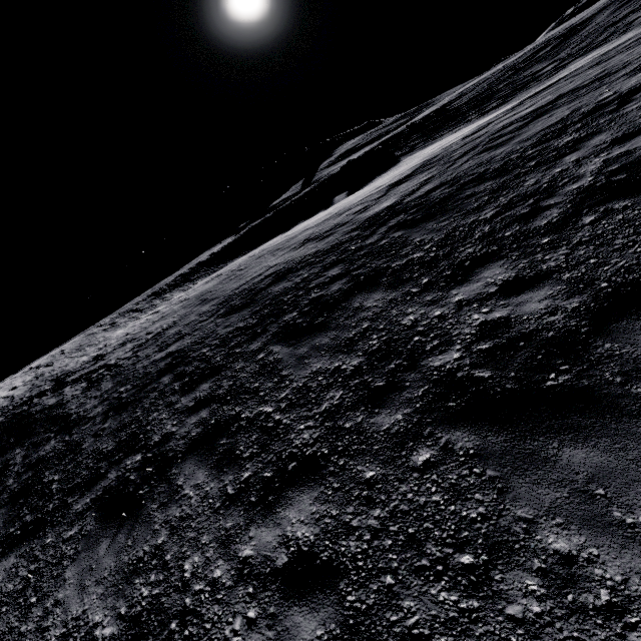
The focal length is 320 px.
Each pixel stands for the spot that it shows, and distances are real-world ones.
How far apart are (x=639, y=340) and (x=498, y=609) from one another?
2.54 metres

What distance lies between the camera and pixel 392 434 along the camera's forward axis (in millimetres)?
3520

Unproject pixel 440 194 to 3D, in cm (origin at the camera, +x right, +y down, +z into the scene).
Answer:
(317, -332, 848)

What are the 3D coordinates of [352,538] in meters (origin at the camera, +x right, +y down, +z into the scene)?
(0.29, 1.97, 2.90)

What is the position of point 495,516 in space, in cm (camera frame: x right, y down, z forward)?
(135, 151, 247)

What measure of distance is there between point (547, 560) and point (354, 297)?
485 cm

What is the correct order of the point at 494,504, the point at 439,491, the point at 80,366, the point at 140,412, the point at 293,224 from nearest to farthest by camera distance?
1. the point at 494,504
2. the point at 439,491
3. the point at 140,412
4. the point at 80,366
5. the point at 293,224

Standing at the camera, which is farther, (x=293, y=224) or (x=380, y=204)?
(x=293, y=224)

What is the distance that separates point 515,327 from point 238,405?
4.37 meters

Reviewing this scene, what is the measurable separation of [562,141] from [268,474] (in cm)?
885

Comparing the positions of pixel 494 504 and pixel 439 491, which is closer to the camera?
pixel 494 504

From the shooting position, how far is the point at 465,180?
8312 mm

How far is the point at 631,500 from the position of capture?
214cm

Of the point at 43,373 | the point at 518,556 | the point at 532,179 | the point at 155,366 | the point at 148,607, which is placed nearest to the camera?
the point at 518,556

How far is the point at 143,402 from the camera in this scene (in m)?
7.93

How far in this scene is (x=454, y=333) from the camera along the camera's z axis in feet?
13.7

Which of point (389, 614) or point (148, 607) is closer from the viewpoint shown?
point (389, 614)

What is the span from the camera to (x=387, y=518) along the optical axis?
9.45 feet

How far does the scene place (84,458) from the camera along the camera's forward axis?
7156mm

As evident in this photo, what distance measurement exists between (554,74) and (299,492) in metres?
29.6

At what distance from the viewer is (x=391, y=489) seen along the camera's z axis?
10.1 feet

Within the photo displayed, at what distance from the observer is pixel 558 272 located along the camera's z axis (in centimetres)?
403

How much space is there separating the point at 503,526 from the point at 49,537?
23.0 ft
